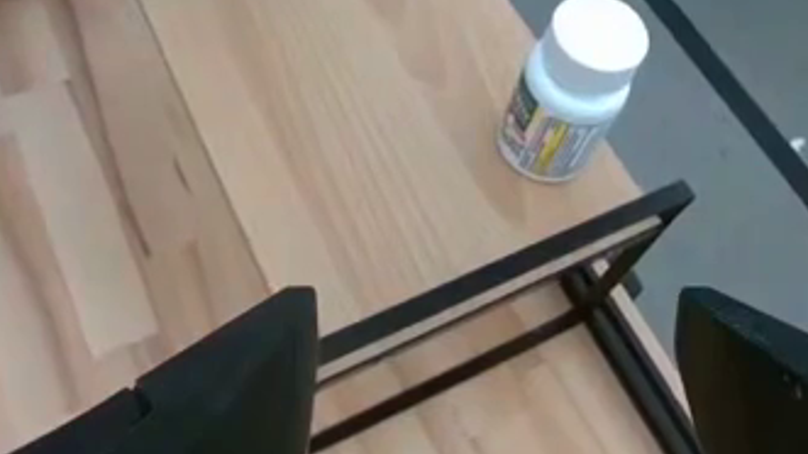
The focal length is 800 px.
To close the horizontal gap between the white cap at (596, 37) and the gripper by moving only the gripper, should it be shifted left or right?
right
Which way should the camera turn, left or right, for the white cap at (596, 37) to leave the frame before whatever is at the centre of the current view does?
left
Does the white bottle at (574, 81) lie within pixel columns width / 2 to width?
yes
